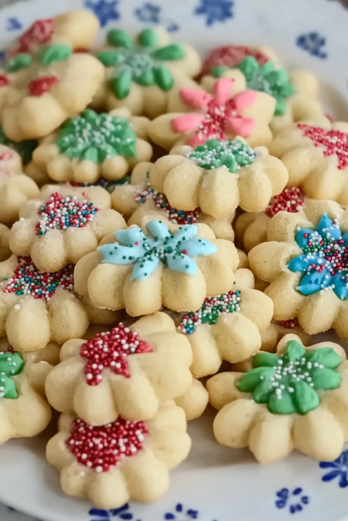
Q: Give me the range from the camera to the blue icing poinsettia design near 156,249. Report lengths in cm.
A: 19.6
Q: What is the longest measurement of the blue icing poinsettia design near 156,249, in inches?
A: 1.1
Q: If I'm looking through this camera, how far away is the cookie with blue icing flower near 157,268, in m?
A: 0.194
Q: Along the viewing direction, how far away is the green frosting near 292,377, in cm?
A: 19.2
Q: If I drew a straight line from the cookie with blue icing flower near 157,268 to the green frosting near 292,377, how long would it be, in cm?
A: 4.3
